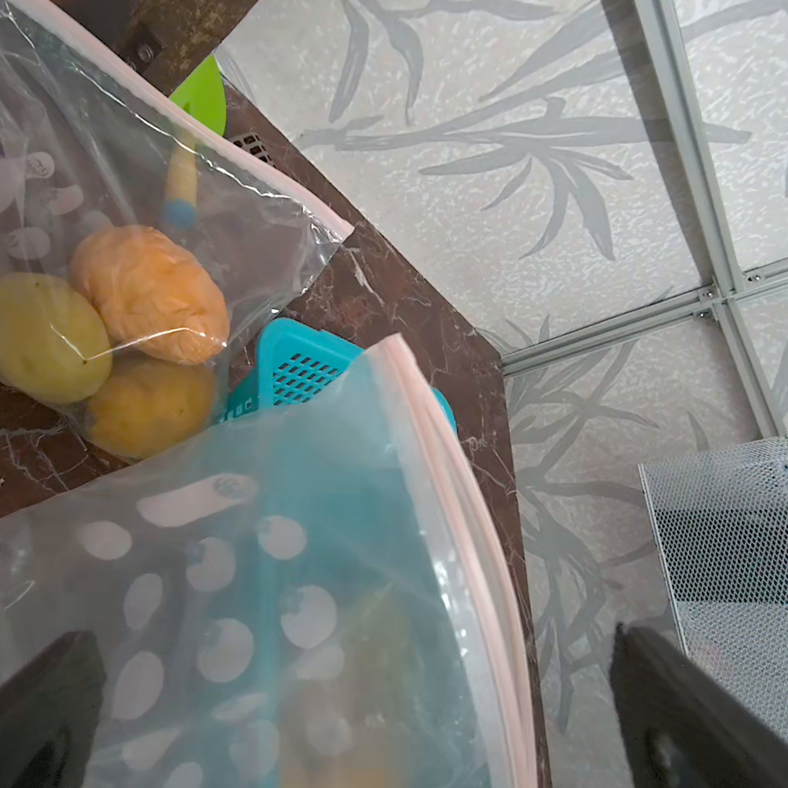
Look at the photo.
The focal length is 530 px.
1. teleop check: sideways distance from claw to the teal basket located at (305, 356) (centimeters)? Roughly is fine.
4 centimeters to the left
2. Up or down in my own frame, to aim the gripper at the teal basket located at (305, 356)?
down
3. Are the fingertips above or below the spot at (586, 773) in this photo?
above
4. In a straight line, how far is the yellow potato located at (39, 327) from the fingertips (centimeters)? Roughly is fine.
approximately 24 centimeters
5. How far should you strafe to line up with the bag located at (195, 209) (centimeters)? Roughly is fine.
10 centimeters to the left
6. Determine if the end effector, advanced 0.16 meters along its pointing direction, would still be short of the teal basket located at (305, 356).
yep
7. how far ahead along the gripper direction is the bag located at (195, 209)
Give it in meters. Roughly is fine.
approximately 0.28 meters
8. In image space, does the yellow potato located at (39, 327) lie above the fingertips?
yep
